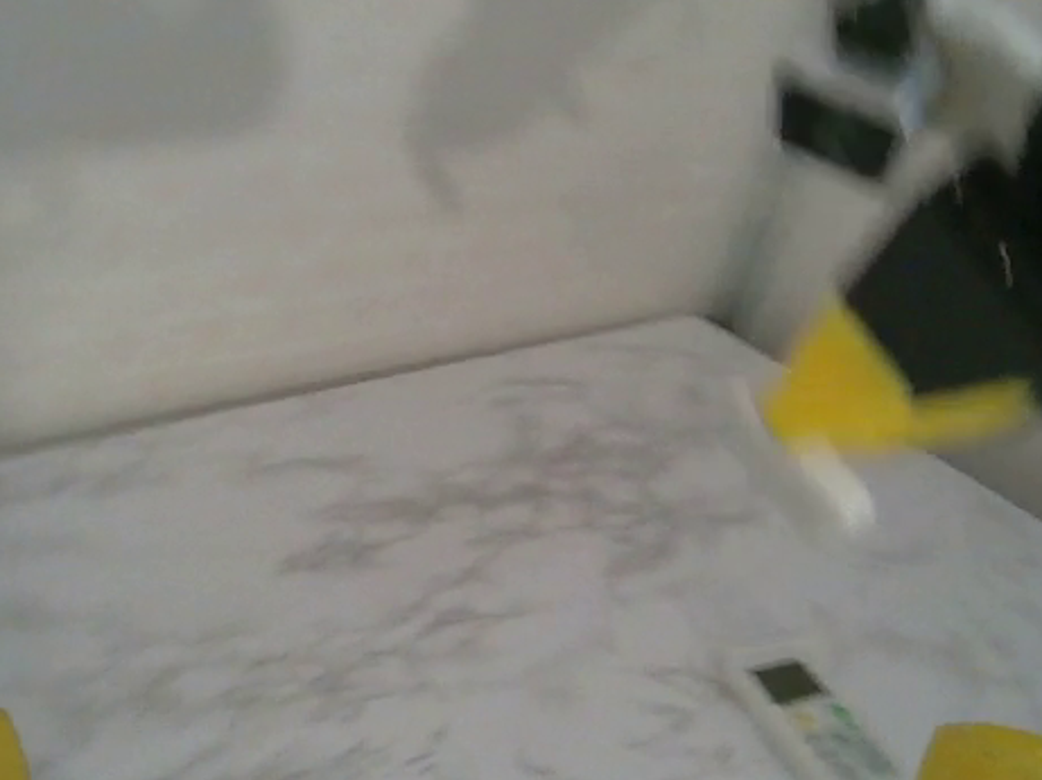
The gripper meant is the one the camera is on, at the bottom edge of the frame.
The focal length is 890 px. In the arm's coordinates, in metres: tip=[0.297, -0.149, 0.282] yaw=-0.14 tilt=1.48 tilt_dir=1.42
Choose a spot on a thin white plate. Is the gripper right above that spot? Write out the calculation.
Thin white plate: pixel (828, 480)
Where the gripper would land: below the image
Offset right in the image ≈ 0.102 m
Offset up in the image ≈ 0.137 m
Image right, in the arm's axes = (cos(yaw), sin(yaw)) = (cos(-0.14), sin(-0.14)) = (0.990, -0.140)
Image up, in the arm's axes = (-sin(yaw), cos(yaw)) = (0.140, 0.990)
Move = offset right × image right + offset up × image up = 0.102 × (0.990, -0.140) + 0.137 × (0.140, 0.990) = (0.120, 0.121) m
New position = tip + move = (0.297, -0.149) + (0.120, 0.121) = (0.417, -0.028) m
Distance to move = √(0.120² + 0.121²) = 0.170 m
Lined up (within 0.02 m)? 0.170 ≥ 0.02, so no
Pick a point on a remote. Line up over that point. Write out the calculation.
Remote: pixel (828, 740)
Where the gripper would land: below the image
Offset right in the image ≈ 0.221 m
Offset up in the image ≈ 0.238 m
Image right, in the arm's axes = (cos(yaw), sin(yaw)) = (cos(-0.14), sin(-0.14)) = (0.990, -0.140)
Image up, in the arm's axes = (-sin(yaw), cos(yaw)) = (0.140, 0.990)
Move = offset right × image right + offset up × image up = 0.221 × (0.990, -0.140) + 0.238 × (0.140, 0.990) = (0.252, 0.205) m
New position = tip + move = (0.297, -0.149) + (0.252, 0.205) = (0.549, 0.056) m
Distance to move = √(0.252² + 0.205²) = 0.325 m
Lined up already (within 0.02 m)? 0.325 ≥ 0.02, so no
